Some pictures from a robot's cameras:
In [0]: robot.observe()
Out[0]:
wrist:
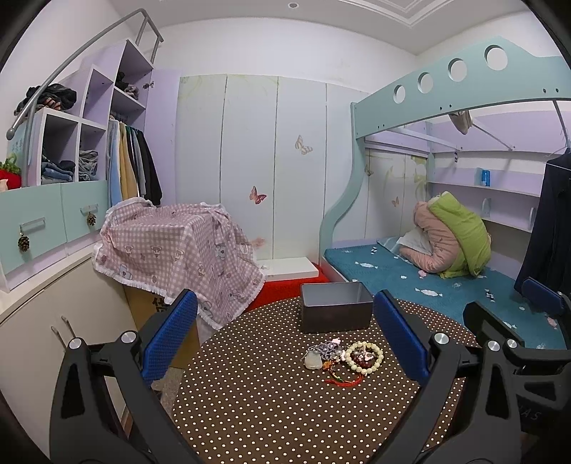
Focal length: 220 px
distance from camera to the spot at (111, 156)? 828 mm
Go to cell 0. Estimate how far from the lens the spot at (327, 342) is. 353 mm
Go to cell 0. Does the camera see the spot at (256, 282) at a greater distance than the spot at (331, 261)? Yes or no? no
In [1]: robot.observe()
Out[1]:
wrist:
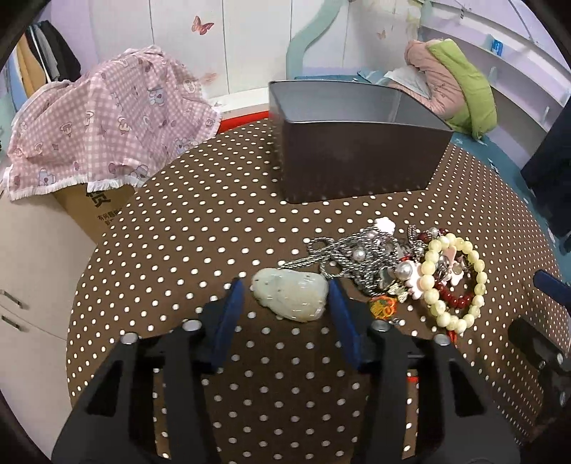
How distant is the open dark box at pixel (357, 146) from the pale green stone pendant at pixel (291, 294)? 102 mm
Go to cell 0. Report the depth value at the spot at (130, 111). 1117 mm
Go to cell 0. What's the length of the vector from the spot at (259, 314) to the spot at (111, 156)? 1087 mm
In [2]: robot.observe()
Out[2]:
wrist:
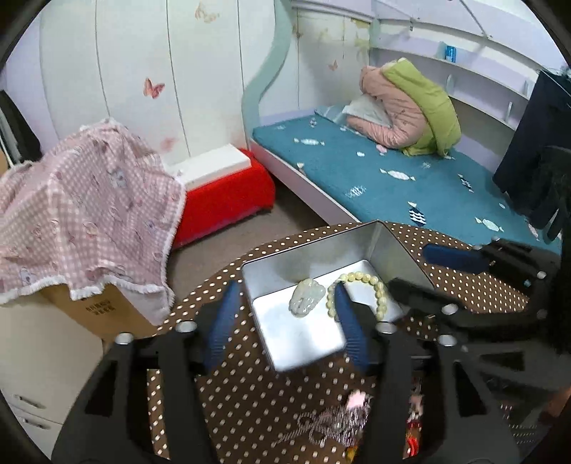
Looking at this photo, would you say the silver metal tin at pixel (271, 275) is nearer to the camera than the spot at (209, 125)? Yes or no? yes
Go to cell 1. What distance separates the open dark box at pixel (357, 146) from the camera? 133 mm
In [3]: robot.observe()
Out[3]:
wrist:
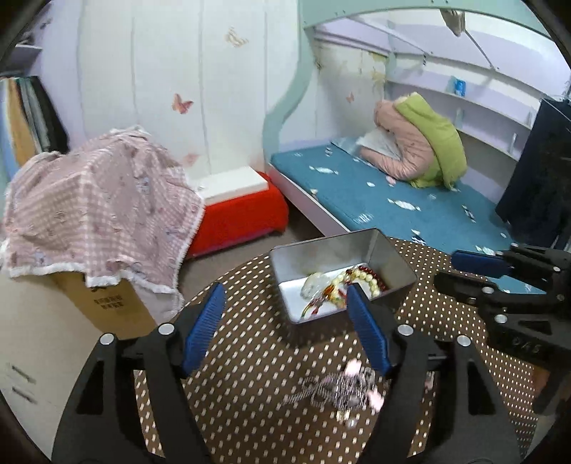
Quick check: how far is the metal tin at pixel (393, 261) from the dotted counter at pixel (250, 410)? 228 mm
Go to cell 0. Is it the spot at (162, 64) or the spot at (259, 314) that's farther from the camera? the spot at (162, 64)
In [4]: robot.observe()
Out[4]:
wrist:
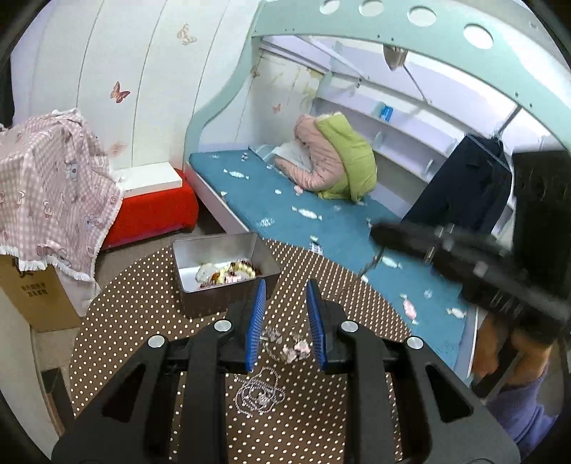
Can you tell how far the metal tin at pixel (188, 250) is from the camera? 312 mm
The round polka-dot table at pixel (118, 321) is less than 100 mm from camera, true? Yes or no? no
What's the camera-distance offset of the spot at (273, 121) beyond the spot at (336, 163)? 390 mm
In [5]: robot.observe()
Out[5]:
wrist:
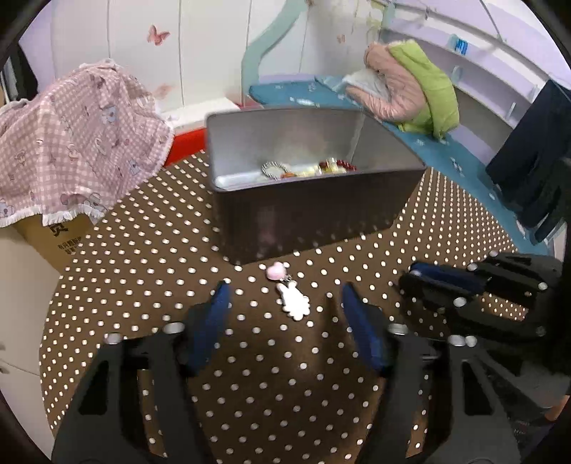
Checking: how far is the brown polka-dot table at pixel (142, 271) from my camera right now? 134 mm
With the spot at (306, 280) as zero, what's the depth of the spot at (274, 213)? -30 mm
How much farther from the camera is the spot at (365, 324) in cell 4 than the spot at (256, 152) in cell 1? 141 mm
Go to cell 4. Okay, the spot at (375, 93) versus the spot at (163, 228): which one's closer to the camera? the spot at (163, 228)
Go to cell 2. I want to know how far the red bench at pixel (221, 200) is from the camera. 1110 mm
